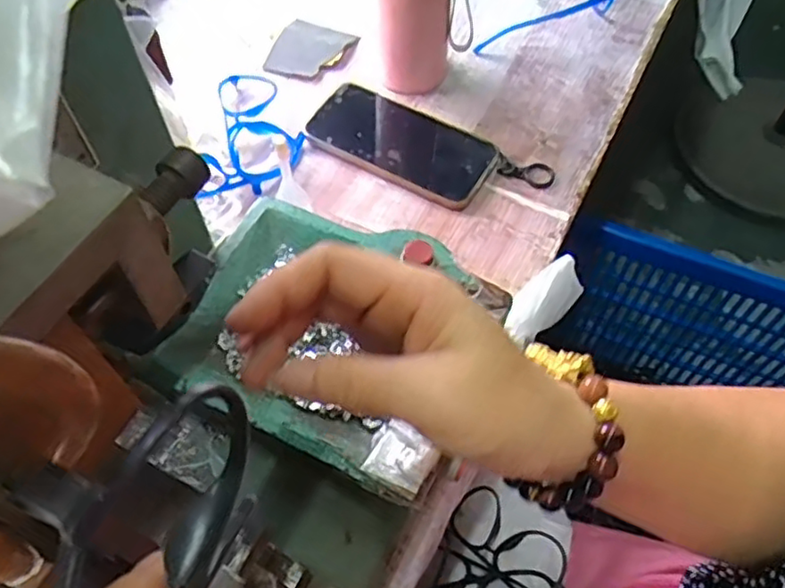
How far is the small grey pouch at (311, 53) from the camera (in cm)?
63.6
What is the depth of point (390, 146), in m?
0.566
